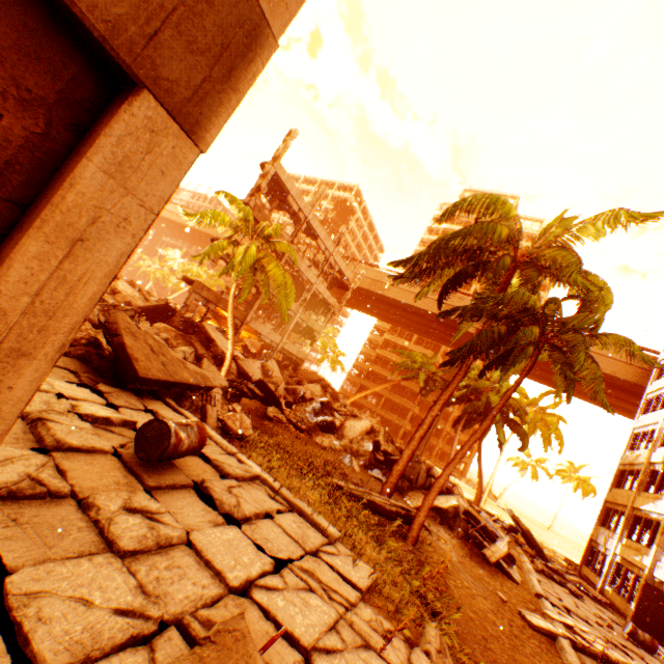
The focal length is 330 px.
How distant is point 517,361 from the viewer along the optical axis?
358 inches

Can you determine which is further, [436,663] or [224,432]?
[224,432]

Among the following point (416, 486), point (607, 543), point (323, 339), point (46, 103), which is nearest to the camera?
point (46, 103)

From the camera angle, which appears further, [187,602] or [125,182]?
[187,602]

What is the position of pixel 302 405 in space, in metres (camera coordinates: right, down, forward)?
(-1.96, 4.85, 22.02)

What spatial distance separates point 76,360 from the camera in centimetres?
750

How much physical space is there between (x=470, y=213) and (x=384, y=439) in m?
13.4

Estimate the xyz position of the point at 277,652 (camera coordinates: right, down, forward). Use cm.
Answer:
(-46, 270, 280)

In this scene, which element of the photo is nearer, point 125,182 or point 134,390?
point 125,182

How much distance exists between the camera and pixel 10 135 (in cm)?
109

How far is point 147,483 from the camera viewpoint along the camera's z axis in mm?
4082

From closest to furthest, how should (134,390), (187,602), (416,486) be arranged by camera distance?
(187,602) < (134,390) < (416,486)

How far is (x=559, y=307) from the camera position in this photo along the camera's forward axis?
30.3ft

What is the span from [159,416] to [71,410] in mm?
1740

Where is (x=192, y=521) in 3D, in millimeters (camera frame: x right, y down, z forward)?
(-1657, 2248, 3941)

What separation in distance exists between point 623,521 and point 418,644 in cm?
2525

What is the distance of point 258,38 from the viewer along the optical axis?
4.90 ft

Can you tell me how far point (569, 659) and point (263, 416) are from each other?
1249 centimetres

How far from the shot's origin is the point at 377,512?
365 inches

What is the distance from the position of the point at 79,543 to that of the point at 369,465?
15112mm

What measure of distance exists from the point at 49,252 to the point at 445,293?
12.1m

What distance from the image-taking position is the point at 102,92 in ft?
4.04

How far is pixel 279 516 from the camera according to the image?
17.1ft
